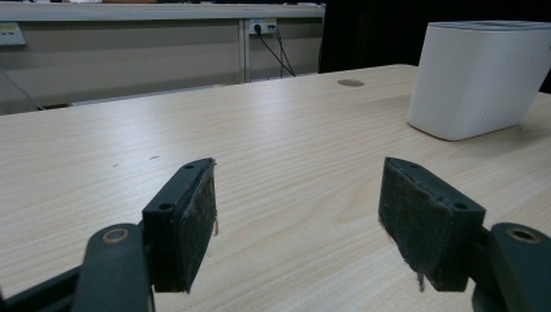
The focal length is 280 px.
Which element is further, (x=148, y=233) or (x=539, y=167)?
(x=539, y=167)

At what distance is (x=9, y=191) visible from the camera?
0.697 ft

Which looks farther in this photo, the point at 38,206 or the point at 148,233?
the point at 38,206

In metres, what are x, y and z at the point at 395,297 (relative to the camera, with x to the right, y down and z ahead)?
(0.062, 0.073, 0.145)

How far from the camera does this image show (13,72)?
3.732ft

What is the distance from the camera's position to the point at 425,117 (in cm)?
31.3

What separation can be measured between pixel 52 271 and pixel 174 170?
0.360 feet

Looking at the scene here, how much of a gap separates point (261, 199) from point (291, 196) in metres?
0.023

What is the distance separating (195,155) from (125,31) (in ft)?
4.274

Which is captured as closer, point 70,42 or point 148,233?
point 148,233

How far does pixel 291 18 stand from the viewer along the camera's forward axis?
167.2 centimetres

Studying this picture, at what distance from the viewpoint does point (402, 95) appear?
1.493 ft

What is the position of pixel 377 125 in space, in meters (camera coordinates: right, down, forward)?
(0.124, -0.037, 0.344)

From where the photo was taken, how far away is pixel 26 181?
0.738ft

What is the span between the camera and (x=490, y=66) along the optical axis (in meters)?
0.261

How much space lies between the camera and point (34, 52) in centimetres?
114.3

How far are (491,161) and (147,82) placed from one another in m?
1.481
